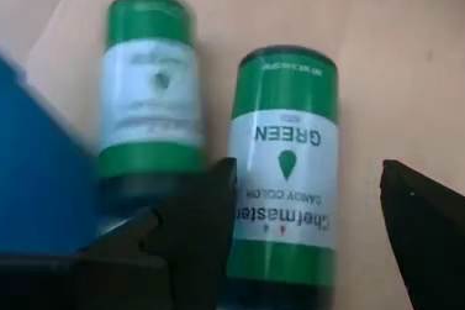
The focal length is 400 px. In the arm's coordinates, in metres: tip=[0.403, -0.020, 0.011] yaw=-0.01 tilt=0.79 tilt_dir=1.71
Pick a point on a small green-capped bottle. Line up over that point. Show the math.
Small green-capped bottle: at (283, 158)
Going straight down, the gripper lands at: (306, 176)
Gap right in the image ~ -0.005 m
Gap up in the image ~ 0.002 m
Image right, in the arm's axes = (cos(yaw), sin(yaw)) = (cos(-0.01), sin(-0.01)) = (1.000, -0.010)
Image up, in the arm's axes = (-sin(yaw), cos(yaw)) = (0.010, 1.000)
Move = gap right * image right + gap up * image up = -0.005 * (1.000, -0.010) + 0.002 * (0.010, 1.000) = (-0.005, 0.002) m
Goal = tip + move = (0.403, -0.020) + (-0.005, 0.002) = (0.398, -0.018) m
Distance to move = sqrt((-0.005)**2 + 0.002**2) = 0.005 m
Lined up before moving (within 0.02 m)? 0.005 < 0.02, so yes
